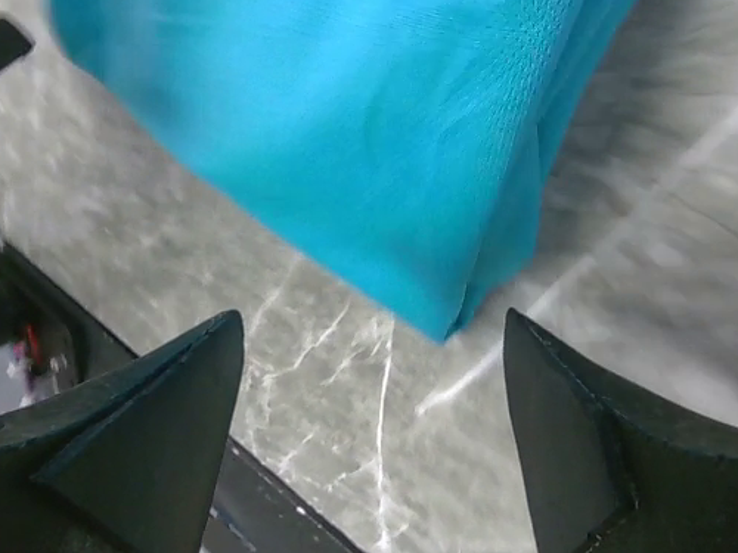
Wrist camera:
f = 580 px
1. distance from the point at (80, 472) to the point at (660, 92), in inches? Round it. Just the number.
5
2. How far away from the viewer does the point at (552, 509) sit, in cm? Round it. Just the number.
10
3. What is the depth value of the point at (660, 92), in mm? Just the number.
133
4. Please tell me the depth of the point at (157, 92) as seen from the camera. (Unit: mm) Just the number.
199
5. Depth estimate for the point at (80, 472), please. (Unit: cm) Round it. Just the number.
7
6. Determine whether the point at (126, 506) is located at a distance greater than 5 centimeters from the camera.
yes
